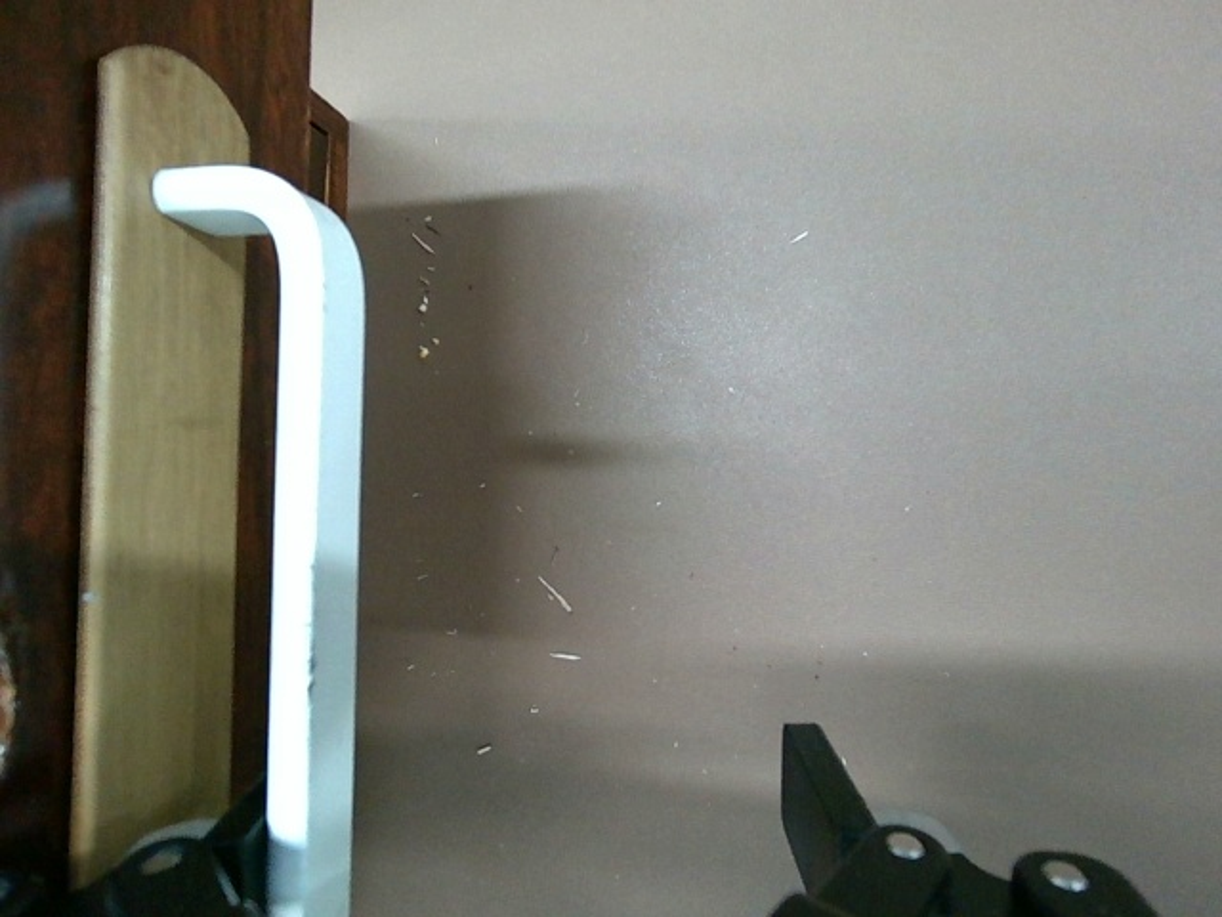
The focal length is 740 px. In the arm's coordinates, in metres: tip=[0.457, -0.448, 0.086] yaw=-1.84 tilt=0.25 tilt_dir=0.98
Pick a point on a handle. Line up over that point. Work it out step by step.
Handle: pixel (214, 199)
Where the gripper would land: (654, 640)
Error right in the image ≈ -0.038 m
Error up in the image ≈ 0.106 m
Image right, in the arm's axes = (cos(yaw), sin(yaw)) = (cos(-1.84), sin(-1.84)) = (-0.266, -0.964)
Image up, in the arm's axes = (-sin(yaw), cos(yaw)) = (0.964, -0.266)
Move = error right · image right + error up · image up = -0.038 · (-0.266, -0.964) + 0.106 · (0.964, -0.266) = (0.112, 0.008) m
New position = tip + move = (0.457, -0.448) + (0.112, 0.008) = (0.569, -0.440) m
Distance to move = √(0.112² + 0.008²) = 0.112 m
Lined up to begin with (within 0.02 m)? 0.112 ≥ 0.02, so no
